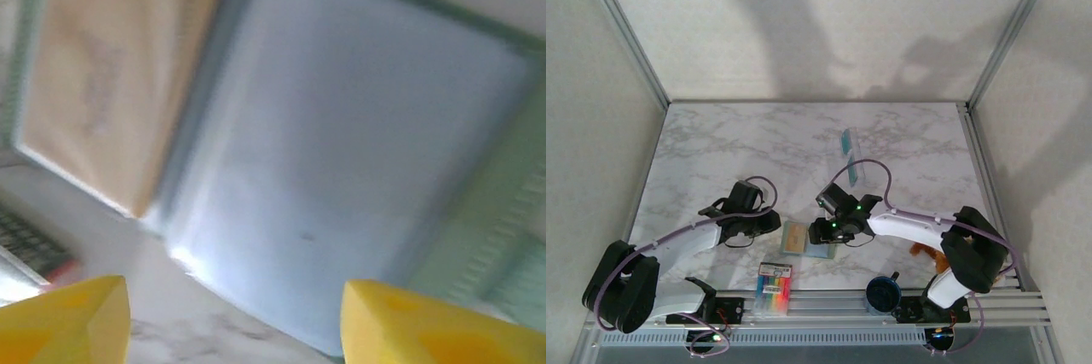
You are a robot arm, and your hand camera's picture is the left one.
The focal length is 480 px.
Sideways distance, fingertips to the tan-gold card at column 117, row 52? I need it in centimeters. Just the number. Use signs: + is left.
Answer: 3.8
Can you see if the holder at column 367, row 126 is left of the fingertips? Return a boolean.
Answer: False
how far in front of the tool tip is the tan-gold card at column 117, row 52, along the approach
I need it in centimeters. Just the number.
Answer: 7.8
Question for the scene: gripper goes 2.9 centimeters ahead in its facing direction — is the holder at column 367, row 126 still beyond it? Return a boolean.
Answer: True
